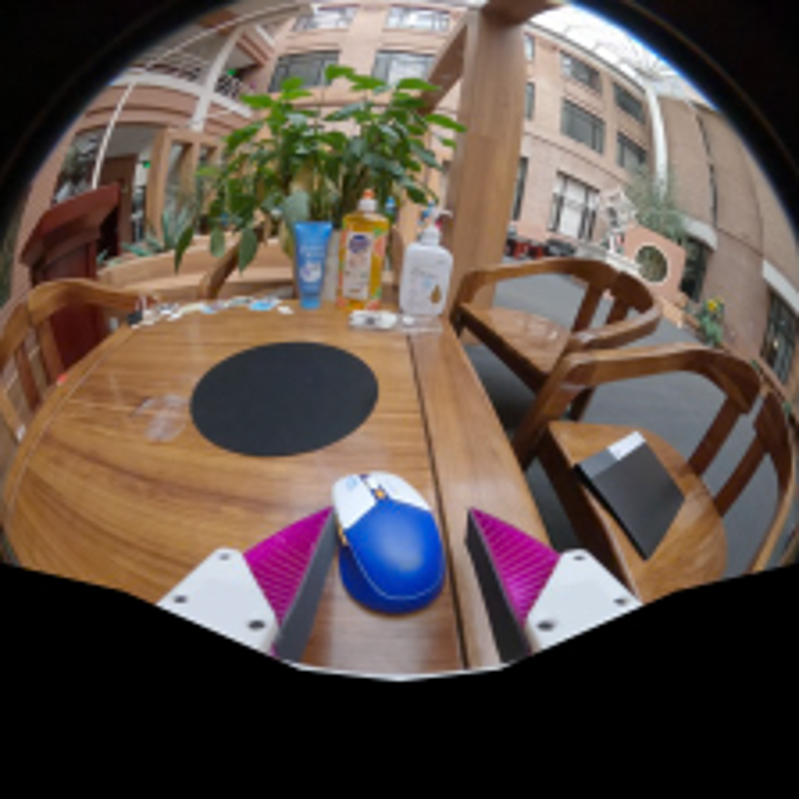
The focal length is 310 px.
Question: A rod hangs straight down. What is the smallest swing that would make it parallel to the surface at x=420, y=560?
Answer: 62°

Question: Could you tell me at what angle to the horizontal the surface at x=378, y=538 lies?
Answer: 9°

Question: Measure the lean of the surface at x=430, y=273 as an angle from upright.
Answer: 3°

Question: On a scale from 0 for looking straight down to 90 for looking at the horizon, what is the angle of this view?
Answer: 54°

